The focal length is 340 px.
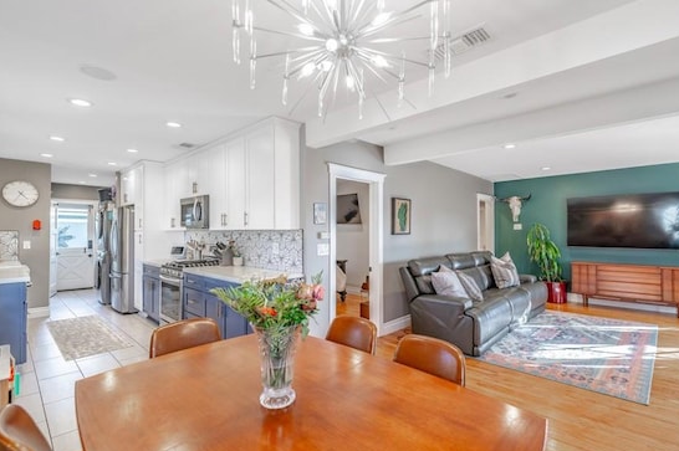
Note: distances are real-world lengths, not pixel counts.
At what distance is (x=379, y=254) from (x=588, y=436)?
278 centimetres

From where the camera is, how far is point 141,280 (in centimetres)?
551

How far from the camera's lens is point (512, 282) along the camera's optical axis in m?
5.21

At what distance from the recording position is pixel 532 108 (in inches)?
121

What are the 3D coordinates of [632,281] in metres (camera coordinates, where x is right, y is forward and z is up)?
(5.05, 5.55, -0.96)

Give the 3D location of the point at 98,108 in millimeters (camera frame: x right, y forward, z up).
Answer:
(-2235, 3279, 1092)

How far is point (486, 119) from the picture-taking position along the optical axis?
138 inches

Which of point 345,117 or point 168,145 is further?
point 168,145

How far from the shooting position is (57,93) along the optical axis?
2945 millimetres

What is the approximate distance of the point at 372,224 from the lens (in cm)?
456

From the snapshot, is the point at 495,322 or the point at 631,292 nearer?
the point at 495,322

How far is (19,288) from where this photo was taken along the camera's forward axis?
3.50m

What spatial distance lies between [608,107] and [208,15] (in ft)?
10.3

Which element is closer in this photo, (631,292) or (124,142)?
(124,142)

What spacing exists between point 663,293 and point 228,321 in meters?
6.66

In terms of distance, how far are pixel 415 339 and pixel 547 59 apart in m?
1.79

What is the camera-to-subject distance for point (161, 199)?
5629 millimetres

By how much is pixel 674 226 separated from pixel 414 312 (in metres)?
4.93

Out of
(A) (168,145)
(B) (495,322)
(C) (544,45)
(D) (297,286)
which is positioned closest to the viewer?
(D) (297,286)

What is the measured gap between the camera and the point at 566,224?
6.58m

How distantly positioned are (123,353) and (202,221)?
1.74 metres

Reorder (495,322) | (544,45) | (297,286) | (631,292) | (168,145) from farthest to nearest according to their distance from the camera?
(631,292) > (168,145) > (495,322) > (544,45) > (297,286)

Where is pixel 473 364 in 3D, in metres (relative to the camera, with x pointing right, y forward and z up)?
(1.39, 3.42, -1.44)
